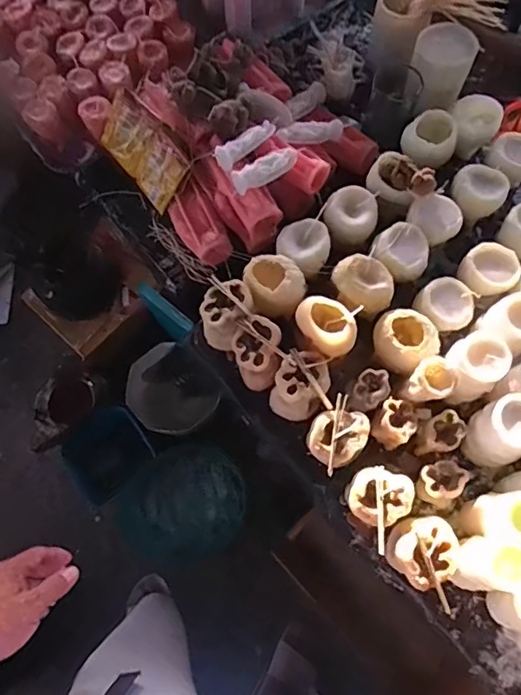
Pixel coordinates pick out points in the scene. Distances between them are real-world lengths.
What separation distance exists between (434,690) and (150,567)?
0.665 m

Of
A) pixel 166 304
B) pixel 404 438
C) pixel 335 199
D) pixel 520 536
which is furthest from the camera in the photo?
pixel 166 304

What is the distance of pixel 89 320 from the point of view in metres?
1.277

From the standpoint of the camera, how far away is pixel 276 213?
0.715 m

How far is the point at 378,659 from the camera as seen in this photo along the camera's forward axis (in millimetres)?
1147

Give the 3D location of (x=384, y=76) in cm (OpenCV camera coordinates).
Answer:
(19.7, -43.0, 82.1)

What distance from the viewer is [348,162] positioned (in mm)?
784

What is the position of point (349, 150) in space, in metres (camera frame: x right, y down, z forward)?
(0.134, -0.295, 0.776)

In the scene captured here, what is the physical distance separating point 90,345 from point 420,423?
89.1 centimetres

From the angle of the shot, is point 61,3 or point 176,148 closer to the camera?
point 176,148

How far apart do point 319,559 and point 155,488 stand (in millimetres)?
416

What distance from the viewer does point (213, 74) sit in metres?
0.769

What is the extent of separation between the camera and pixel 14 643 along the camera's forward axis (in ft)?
1.583

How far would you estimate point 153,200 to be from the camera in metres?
0.780

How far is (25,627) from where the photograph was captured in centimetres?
49.1

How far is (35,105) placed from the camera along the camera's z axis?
80.4 centimetres

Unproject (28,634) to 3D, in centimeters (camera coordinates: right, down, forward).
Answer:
(-22.1, 27.3, 49.3)

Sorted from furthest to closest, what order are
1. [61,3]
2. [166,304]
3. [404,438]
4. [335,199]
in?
[166,304] > [61,3] > [335,199] > [404,438]

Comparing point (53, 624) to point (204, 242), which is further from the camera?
point (53, 624)

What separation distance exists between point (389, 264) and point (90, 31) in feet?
2.120

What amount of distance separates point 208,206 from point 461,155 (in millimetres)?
401

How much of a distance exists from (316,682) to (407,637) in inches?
8.83

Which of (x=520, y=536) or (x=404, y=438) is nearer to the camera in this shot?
(x=520, y=536)
